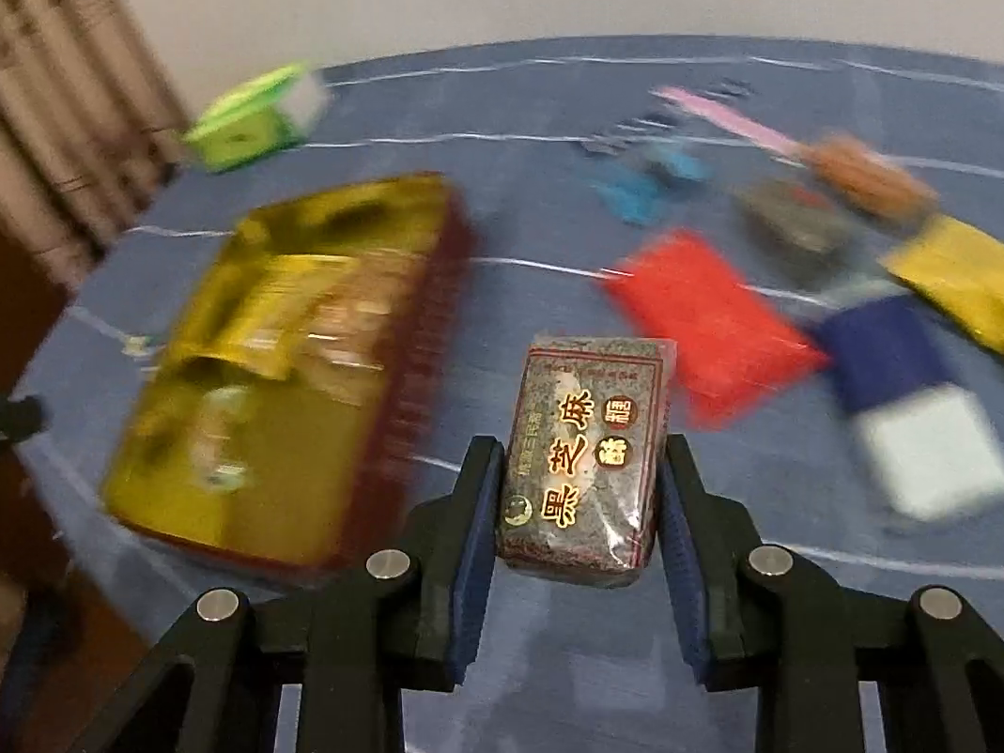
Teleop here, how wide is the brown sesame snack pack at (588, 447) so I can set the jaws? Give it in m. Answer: Around 0.029 m
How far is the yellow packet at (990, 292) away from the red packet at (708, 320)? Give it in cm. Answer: Around 13.8 cm
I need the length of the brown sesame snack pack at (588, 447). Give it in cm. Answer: Around 4.9 cm
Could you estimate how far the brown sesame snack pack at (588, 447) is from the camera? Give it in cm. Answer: Around 11.0 cm
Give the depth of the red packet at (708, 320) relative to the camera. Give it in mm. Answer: Around 258 mm
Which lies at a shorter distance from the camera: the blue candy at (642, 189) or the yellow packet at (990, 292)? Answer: The yellow packet
